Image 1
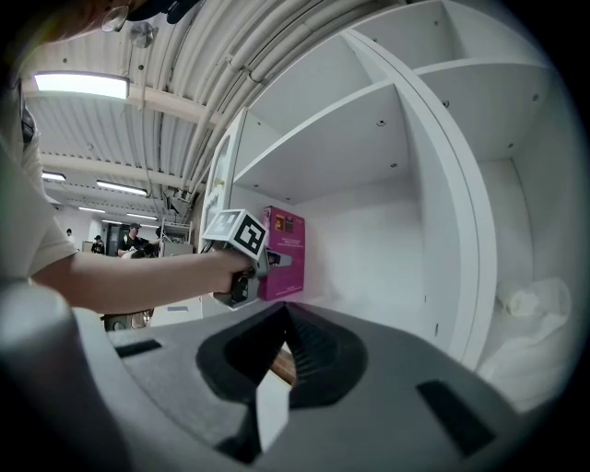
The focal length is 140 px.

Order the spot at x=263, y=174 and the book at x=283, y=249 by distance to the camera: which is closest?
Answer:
the spot at x=263, y=174
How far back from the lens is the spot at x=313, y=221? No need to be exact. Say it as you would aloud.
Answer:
forty-four centimetres
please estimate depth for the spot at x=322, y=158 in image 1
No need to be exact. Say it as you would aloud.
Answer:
twenty-five centimetres
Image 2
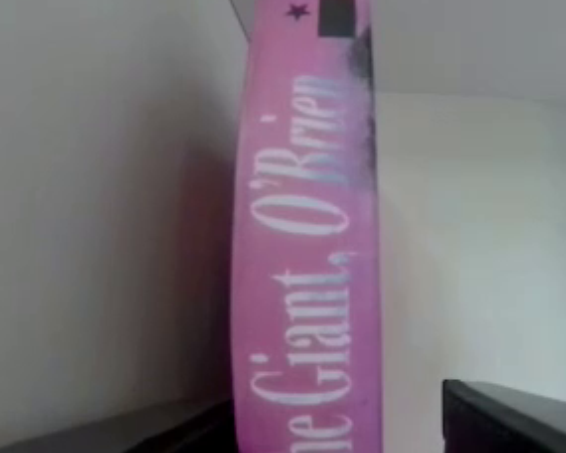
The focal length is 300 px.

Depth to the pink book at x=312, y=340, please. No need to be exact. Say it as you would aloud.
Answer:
five centimetres
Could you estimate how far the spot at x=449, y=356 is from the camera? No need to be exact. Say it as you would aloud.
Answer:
eighteen centimetres
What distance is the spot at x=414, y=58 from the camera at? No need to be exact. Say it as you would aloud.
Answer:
eighteen centimetres
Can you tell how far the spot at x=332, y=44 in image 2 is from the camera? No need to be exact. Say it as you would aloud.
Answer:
six centimetres
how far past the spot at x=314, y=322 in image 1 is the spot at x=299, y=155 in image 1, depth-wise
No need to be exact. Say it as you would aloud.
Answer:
seventeen centimetres
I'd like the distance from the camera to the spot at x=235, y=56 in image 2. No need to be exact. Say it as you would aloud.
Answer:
sixteen centimetres
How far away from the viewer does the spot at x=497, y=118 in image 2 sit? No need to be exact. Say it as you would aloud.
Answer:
twenty centimetres
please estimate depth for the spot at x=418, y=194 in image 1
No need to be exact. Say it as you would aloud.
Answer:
twenty-one centimetres
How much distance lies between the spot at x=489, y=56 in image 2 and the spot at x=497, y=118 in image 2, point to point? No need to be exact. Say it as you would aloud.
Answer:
six centimetres
